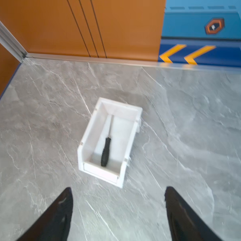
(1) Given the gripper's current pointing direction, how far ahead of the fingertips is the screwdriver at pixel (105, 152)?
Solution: 9.0 in.
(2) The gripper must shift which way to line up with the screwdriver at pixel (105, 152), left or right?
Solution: Left.
